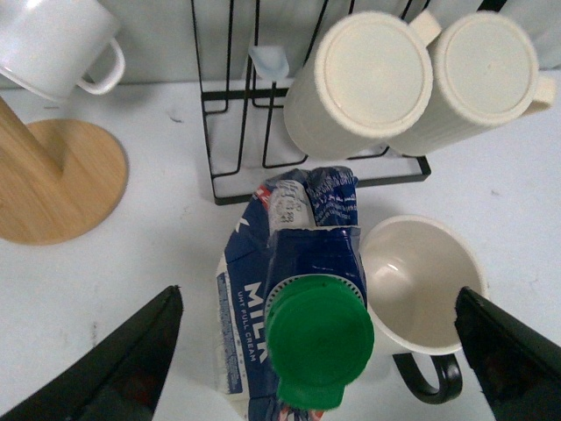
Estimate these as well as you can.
Question: Tell me if the round green screw cap at pixel (316, 339) is nearer to the camera than 5 centimetres. Return a boolean.
Answer: false

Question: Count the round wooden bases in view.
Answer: One

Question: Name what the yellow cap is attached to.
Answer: The cap is green; it's on a milk carton.

Question: is point (341, 310) more distant from the lens than point (349, 148)
Return a boolean.
Answer: false

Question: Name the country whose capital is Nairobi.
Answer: Nairobi is the capital of Kenya.

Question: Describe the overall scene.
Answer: A gripper's dark fingers reach over a pale surface holding kitchen items. Several light-coloured mugs sit on and around a dark wire rack, with a carton in front of it. A round wooden base with a post stands off to the left.

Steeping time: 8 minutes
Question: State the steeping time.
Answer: 8 minutes

